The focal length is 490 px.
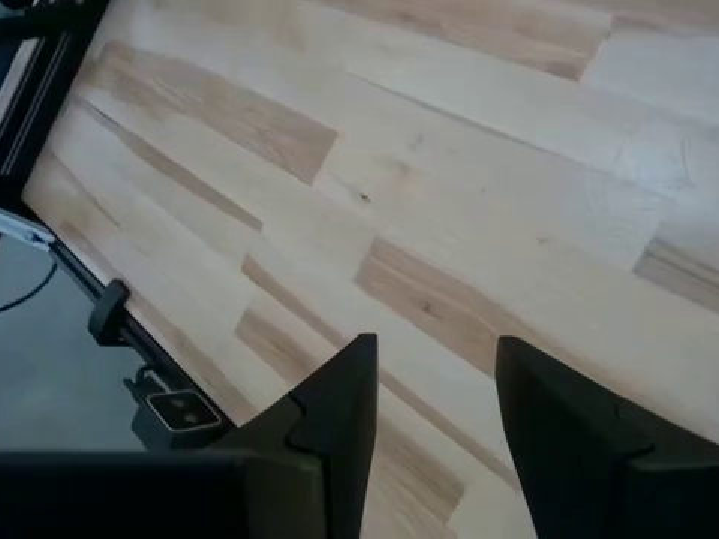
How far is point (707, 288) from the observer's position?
231 millimetres

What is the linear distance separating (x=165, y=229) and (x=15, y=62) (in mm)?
398

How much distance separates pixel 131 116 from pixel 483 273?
422 millimetres

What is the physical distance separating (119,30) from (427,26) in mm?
402

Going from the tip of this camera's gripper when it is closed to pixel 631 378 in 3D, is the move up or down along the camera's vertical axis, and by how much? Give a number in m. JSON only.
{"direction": "down", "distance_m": 0.038}

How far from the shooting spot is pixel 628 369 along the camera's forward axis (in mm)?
243

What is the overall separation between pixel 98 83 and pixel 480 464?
0.572m

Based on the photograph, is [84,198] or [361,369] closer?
[361,369]

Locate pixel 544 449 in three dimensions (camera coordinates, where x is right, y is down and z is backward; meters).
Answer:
(0.031, 0.030, -0.077)

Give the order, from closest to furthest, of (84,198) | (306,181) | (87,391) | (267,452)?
(267,452), (306,181), (84,198), (87,391)

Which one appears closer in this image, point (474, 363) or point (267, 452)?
point (267, 452)

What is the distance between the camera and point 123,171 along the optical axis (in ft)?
1.684

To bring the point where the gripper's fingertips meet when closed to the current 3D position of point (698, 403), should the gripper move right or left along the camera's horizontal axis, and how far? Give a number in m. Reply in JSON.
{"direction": "right", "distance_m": 0.149}

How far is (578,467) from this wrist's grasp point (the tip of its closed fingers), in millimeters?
45

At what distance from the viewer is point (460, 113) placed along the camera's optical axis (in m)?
0.320

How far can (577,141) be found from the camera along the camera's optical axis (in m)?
0.277

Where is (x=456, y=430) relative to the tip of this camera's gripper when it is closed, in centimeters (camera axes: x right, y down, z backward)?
(4.0, 7.7, -17.8)

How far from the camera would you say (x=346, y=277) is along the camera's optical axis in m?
0.345

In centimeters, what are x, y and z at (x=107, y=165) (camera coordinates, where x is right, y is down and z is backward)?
(-26.6, -11.0, -53.1)

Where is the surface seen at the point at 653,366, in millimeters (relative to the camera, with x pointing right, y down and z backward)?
(151, 50, -238)

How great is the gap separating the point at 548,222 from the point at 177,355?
0.320 m

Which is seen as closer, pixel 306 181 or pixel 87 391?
pixel 306 181

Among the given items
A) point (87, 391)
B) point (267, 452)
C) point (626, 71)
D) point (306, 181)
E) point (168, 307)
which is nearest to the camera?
point (267, 452)

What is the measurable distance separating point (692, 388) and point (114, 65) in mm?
619

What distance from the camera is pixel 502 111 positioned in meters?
0.305

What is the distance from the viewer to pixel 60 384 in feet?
6.935

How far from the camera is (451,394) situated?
291mm
